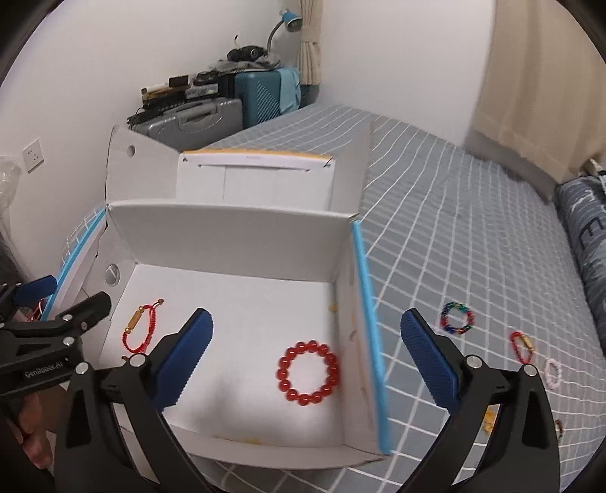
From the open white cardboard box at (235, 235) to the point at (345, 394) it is 9 in.
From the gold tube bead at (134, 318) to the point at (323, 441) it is 11 in.
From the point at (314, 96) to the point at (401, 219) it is 42 in.
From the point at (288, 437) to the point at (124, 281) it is 12 in.
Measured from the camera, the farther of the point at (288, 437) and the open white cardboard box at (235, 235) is the open white cardboard box at (235, 235).
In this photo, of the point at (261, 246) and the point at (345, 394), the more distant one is the point at (261, 246).
